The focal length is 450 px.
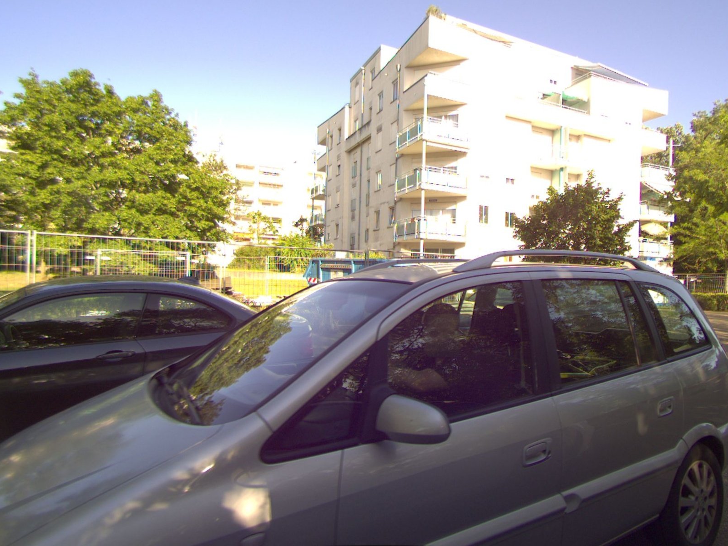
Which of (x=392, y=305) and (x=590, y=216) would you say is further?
(x=590, y=216)

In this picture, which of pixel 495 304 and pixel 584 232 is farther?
pixel 584 232

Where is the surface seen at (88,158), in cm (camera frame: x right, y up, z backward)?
(-1359, 542, -2269)

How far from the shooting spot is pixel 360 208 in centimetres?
3637

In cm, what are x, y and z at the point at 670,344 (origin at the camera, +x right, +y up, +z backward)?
(182, -41, -259)

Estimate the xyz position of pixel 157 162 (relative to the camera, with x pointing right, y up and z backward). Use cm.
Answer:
(-1183, 612, -2630)

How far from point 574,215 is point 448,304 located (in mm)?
16310

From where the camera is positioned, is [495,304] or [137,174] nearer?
[495,304]

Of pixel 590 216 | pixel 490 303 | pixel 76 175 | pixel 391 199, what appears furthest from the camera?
pixel 391 199

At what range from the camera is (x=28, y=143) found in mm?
23975

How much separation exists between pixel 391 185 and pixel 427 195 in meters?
2.94

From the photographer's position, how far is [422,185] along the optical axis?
25814 mm

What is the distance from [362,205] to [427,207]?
323 inches

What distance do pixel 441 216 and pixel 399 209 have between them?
2713mm

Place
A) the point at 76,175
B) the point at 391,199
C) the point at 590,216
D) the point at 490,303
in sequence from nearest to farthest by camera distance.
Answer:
1. the point at 490,303
2. the point at 590,216
3. the point at 76,175
4. the point at 391,199

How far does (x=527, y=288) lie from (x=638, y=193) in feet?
138

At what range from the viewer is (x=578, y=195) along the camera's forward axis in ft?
53.5

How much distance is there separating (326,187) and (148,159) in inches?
865

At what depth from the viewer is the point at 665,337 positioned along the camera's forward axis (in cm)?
268

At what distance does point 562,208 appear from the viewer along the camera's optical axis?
16783 mm

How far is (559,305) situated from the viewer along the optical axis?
2.38 m

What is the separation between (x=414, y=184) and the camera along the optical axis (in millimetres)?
26007

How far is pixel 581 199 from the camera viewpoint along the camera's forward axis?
16.5 metres
